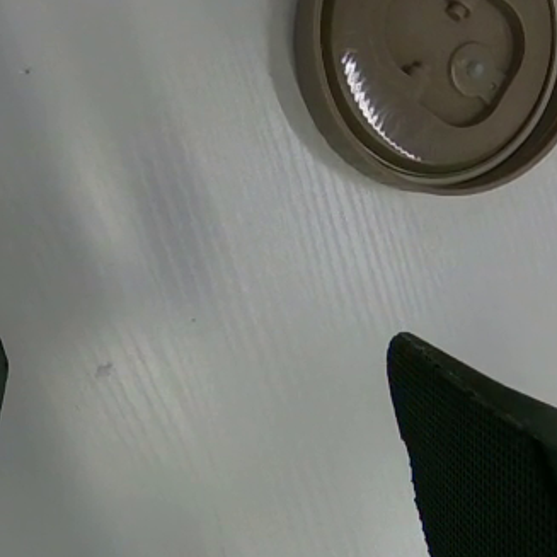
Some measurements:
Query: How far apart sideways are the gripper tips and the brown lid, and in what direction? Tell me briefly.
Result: 9.6 centimetres right, more or less.
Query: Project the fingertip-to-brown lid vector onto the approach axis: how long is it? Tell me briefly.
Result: Roughly 15.0 centimetres.
